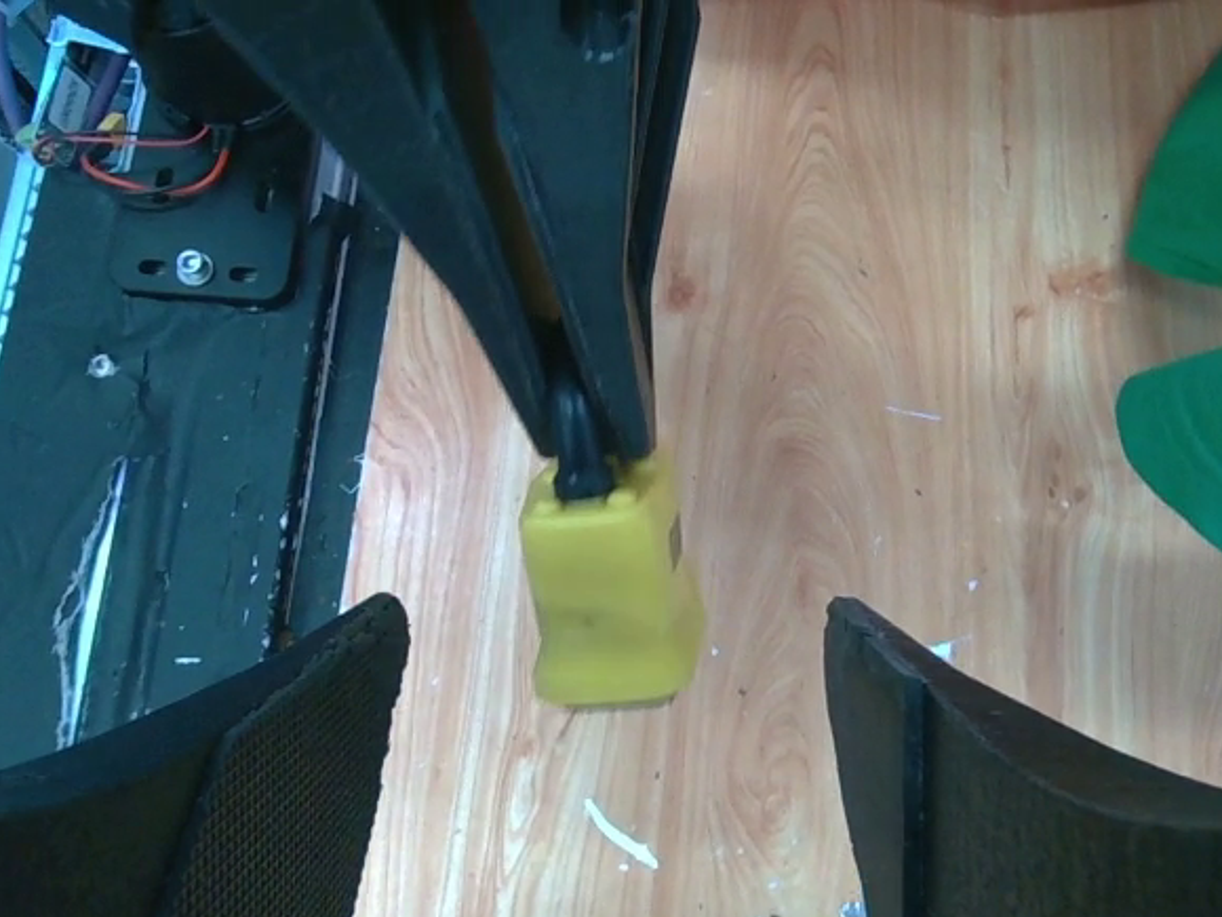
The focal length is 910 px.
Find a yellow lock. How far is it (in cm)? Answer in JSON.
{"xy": [607, 574], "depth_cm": 14.7}
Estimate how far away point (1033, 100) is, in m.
0.393
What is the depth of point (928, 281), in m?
0.372
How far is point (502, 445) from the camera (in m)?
0.349
